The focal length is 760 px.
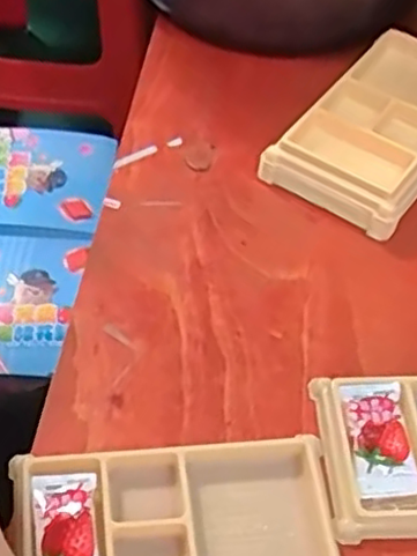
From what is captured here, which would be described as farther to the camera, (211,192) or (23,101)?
(23,101)

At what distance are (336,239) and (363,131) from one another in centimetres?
6.8

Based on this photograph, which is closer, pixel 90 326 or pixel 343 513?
pixel 343 513

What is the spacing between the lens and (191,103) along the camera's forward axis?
19.27 inches

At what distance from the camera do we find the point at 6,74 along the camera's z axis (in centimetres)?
127.0

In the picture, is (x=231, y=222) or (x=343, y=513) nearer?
(x=343, y=513)

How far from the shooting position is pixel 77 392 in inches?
13.89

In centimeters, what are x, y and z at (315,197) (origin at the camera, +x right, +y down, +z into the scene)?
(5.8, -4.3, 44.2)

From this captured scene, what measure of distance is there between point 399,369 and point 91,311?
0.496ft

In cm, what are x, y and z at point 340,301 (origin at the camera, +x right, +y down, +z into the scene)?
(6.7, 1.3, 40.0)

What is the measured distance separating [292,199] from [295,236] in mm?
29

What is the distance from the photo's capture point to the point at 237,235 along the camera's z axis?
42.8cm

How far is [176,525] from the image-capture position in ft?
1.012

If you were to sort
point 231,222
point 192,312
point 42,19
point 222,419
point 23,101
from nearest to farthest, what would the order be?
point 222,419 < point 192,312 < point 231,222 < point 23,101 < point 42,19

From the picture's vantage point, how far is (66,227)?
2.585 ft

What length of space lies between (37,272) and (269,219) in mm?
365

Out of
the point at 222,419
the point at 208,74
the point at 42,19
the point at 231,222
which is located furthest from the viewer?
the point at 42,19

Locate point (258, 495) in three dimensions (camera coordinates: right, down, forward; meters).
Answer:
(0.022, 0.096, 0.327)

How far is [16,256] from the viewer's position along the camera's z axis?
0.759 metres

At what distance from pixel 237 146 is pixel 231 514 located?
0.750 feet

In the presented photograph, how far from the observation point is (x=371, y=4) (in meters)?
0.530

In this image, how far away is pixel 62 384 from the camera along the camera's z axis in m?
0.358

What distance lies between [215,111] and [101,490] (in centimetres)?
26.1
